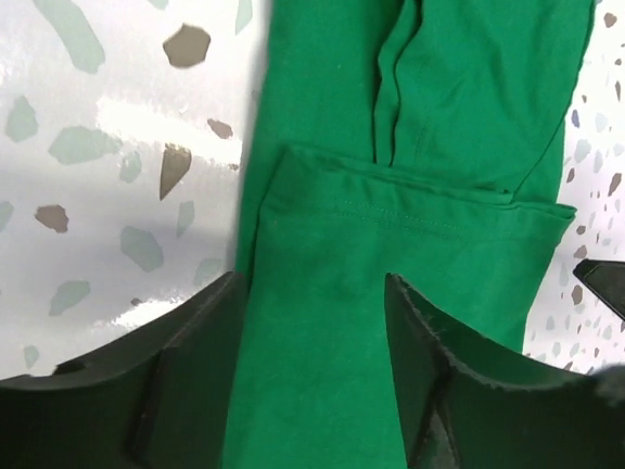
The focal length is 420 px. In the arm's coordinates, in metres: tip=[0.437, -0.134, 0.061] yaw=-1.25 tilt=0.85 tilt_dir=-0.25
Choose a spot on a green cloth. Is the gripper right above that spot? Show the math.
Green cloth: at (406, 156)
Where the gripper would land: (264, 254)
Offset right in the image: about 0.078 m
Offset up in the image: about 0.042 m
Image right, in the arm's axes = (cos(yaw), sin(yaw)) = (cos(-1.25), sin(-1.25)) = (0.315, -0.949)
Image up, in the arm's axes = (-sin(yaw), cos(yaw)) = (0.949, 0.315)
Move = offset right * image right + offset up * image up = 0.078 * (0.315, -0.949) + 0.042 * (0.949, 0.315) = (0.064, -0.061) m
New position = tip + move = (0.437, -0.134) + (0.064, -0.061) = (0.501, -0.195) m
Length of the move = sqrt(0.064^2 + (-0.061)^2) = 0.088 m
Lined up (within 0.02 m)? 0.088 >= 0.02, so no
